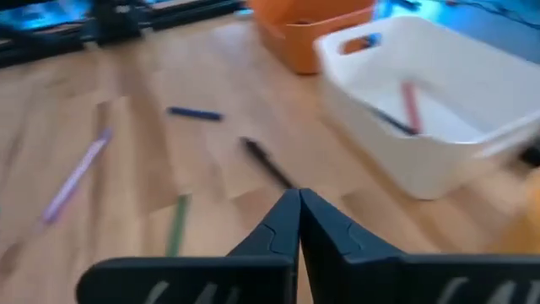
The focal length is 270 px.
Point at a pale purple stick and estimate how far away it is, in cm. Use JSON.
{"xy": [51, 212], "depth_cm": 26.4}
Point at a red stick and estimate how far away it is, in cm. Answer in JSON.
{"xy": [407, 89], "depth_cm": 35.1}
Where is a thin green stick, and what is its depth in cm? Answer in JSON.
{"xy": [177, 227], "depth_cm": 24.5}
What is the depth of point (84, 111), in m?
0.38
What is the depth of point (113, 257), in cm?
23.7
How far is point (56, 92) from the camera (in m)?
0.42
